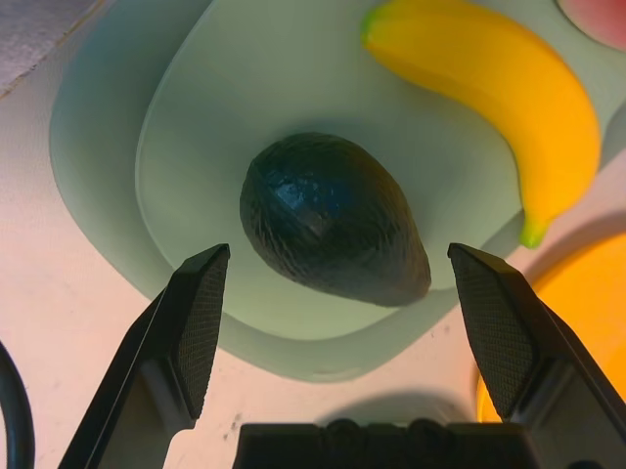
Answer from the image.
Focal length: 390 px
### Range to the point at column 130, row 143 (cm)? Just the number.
14.4

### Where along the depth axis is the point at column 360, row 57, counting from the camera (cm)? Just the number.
15.0

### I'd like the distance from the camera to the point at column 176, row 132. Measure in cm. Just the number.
14.3

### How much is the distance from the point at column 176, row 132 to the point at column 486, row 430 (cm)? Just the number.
13.2

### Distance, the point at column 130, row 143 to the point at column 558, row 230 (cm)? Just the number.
21.7

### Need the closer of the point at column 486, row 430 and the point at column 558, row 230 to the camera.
point at column 486, row 430

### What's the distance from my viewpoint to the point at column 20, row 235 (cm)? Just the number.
14.4

